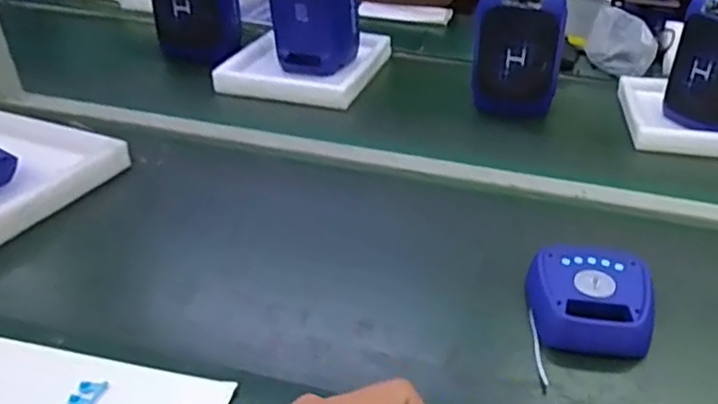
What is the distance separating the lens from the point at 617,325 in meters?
0.706

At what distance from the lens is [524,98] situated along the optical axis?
1259mm

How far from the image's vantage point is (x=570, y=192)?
1010 millimetres

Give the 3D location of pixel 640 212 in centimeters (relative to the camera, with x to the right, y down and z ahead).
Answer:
(45.3, 1.6, 96.0)

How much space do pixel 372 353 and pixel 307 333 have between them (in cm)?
8.1

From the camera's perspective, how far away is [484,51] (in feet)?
4.013

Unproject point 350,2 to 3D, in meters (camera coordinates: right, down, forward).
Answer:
(-0.008, -0.420, 1.378)

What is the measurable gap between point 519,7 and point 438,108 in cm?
27.8

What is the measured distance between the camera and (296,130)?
1360 millimetres

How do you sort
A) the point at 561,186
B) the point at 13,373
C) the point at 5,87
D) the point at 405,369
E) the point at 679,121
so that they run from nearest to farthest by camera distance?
the point at 405,369, the point at 13,373, the point at 561,186, the point at 679,121, the point at 5,87

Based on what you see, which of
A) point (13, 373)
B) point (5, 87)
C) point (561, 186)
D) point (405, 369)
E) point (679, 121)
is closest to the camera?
point (405, 369)

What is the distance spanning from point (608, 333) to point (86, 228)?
79.0cm

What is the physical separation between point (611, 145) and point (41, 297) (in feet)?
3.522

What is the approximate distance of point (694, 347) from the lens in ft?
2.321

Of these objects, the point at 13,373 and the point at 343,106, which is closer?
the point at 13,373

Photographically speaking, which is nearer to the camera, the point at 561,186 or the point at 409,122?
the point at 561,186

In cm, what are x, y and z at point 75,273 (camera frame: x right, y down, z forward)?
(-43.2, 11.5, 107.1)

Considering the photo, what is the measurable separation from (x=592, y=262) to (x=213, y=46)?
1049mm

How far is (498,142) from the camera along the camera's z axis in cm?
130.1

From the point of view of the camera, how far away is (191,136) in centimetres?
116.0

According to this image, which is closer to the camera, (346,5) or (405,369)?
(405,369)

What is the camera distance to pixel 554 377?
69.2cm

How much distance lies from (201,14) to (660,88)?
100.4 cm
